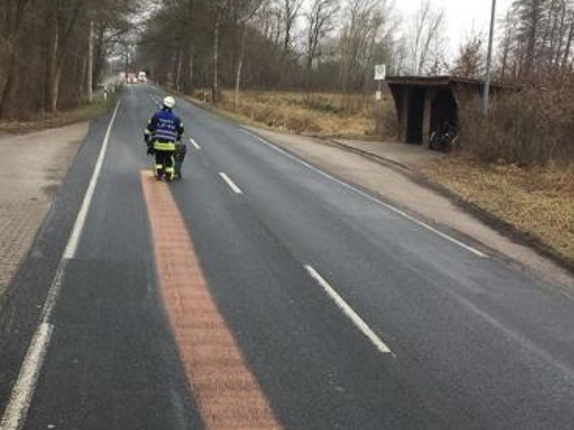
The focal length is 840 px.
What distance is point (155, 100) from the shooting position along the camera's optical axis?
76.8 meters

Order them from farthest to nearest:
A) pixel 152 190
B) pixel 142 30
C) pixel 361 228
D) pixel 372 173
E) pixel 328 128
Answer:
pixel 142 30, pixel 328 128, pixel 372 173, pixel 152 190, pixel 361 228

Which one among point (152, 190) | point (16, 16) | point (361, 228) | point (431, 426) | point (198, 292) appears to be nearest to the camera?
point (431, 426)

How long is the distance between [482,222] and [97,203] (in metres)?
7.64

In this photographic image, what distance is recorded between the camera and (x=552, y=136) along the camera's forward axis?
80.5 ft

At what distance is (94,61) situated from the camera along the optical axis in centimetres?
7176

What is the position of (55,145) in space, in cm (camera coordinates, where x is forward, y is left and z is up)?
(2754, 775, 234)

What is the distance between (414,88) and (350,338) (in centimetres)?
2811

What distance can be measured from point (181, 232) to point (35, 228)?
92.1 inches

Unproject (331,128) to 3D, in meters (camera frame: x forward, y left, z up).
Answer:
(45.41, -2.25, 4.55)

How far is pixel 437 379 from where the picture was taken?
24.0ft

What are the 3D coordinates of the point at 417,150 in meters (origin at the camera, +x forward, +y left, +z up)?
(32.90, -4.83, 2.42)

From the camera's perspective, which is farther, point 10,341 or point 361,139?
point 361,139

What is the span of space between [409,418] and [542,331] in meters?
3.52

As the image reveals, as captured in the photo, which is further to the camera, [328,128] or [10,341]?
[328,128]

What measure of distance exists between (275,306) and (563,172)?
1615 centimetres

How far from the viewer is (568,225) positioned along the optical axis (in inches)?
664

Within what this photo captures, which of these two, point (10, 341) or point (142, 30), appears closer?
point (10, 341)

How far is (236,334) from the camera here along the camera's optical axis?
26.8 ft

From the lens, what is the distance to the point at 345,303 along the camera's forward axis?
9.71 metres

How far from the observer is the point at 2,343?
726 cm

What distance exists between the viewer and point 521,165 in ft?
84.1

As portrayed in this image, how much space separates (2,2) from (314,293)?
104ft
